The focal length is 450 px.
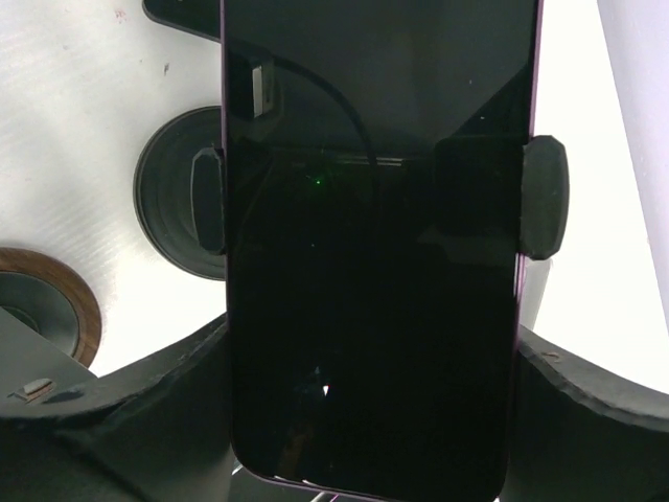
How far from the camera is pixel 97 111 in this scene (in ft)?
0.880

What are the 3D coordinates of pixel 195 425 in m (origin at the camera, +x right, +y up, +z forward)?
(-0.029, -0.037, 0.096)

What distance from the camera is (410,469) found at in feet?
0.342

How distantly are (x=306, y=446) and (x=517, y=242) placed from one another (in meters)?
0.069

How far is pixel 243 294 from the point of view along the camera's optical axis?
10.8 cm

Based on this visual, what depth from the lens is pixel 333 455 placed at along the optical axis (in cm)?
10.8

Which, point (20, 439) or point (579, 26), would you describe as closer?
point (20, 439)

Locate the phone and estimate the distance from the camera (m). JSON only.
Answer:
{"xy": [374, 261], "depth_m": 0.098}

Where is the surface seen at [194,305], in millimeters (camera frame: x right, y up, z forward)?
(-92, -36, 306)

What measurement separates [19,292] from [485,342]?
0.255 metres

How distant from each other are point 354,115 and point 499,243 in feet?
0.133

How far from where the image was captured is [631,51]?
1.531 feet

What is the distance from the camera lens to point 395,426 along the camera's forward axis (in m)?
0.103

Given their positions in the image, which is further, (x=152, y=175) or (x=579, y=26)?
(x=579, y=26)

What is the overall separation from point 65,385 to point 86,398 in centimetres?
16.7

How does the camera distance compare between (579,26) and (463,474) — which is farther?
(579,26)

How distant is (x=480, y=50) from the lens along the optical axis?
0.291ft

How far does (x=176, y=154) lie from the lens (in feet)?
0.910
